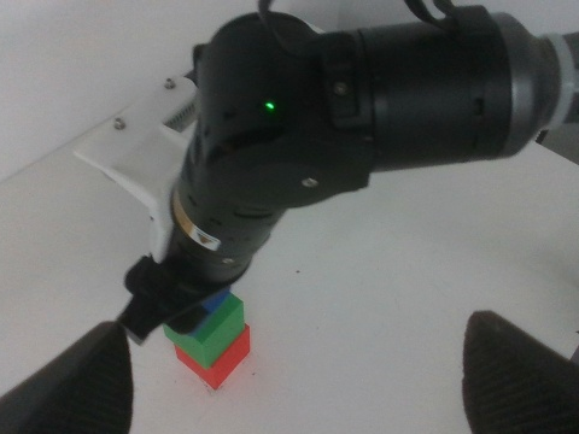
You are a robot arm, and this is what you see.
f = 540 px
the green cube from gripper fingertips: 331 mm
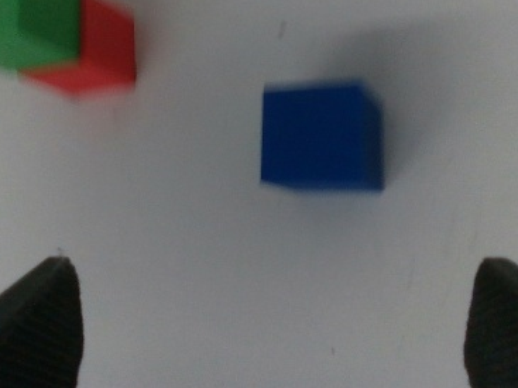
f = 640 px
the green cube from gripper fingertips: 246 mm
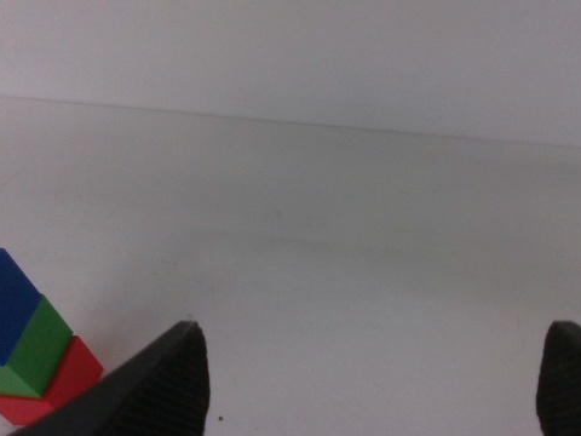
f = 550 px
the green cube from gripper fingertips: 304 mm
